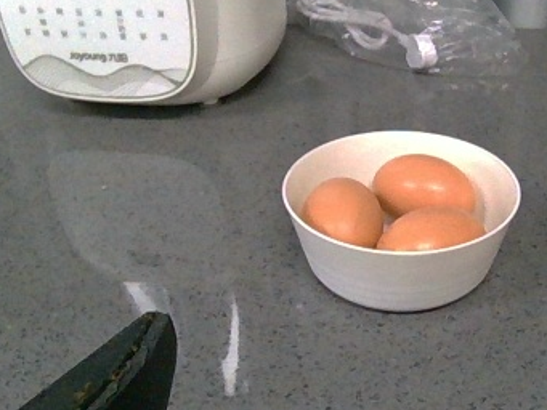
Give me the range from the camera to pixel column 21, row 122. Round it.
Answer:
0.54 m
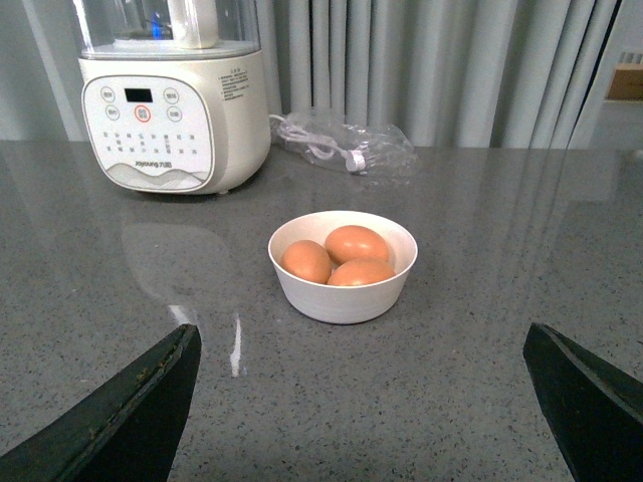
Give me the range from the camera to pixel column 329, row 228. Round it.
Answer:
0.37 m
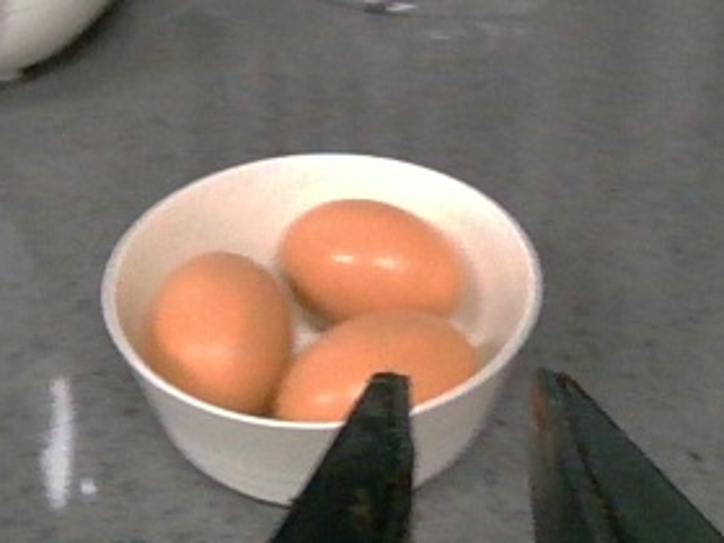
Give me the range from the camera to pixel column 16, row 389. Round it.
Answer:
0.32 m
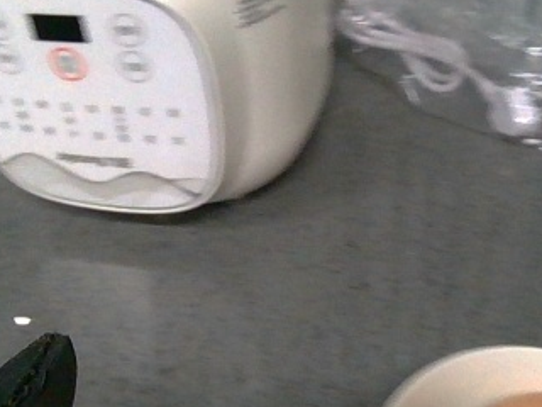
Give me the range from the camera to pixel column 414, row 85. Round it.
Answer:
0.51 m
